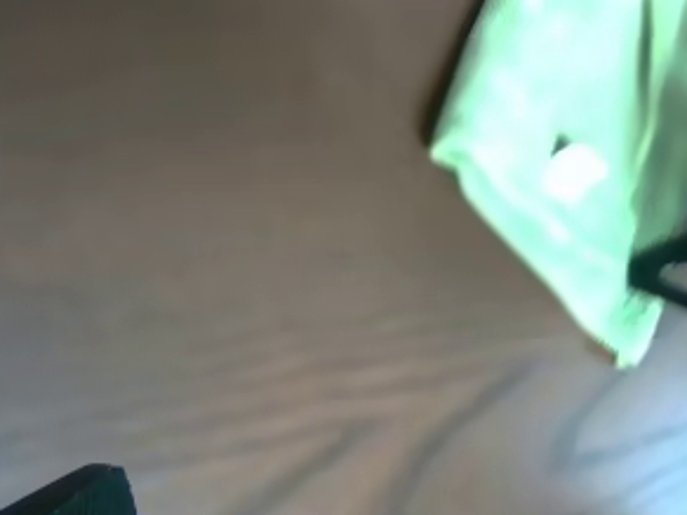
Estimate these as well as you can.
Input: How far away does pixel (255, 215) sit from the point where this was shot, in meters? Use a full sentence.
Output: Pixel (255, 215) appears at a camera distance of 0.263 m.
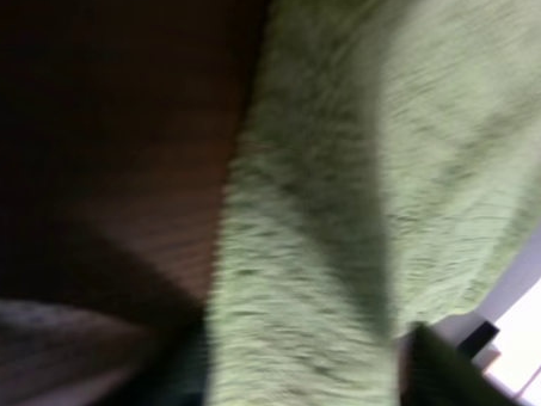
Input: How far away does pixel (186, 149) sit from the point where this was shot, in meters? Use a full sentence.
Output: Pixel (186, 149) appears at a camera distance of 0.066 m.
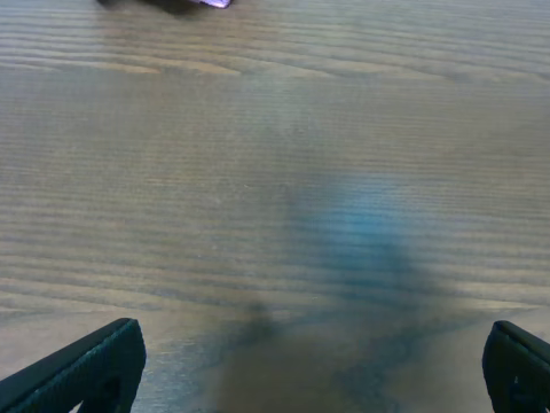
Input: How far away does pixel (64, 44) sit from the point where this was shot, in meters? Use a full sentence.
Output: Pixel (64, 44) appears at a camera distance of 0.310 m.
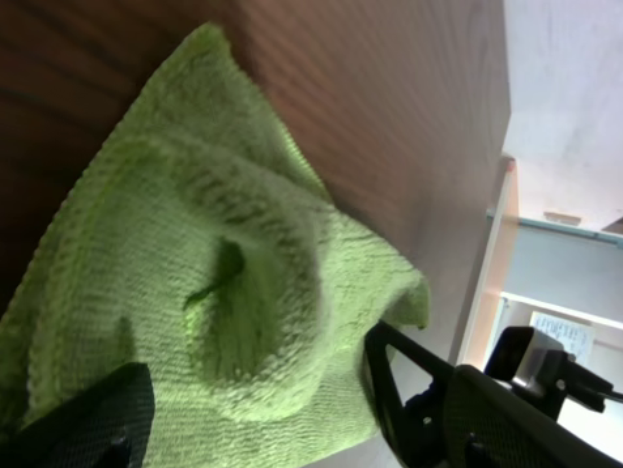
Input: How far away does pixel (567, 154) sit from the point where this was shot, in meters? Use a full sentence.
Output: Pixel (567, 154) appears at a camera distance of 1.062 m.
